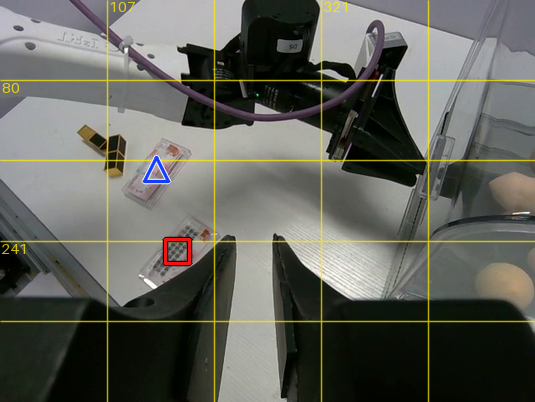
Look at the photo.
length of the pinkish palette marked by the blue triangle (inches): 4.8
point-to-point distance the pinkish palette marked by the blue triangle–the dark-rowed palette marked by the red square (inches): 6.0
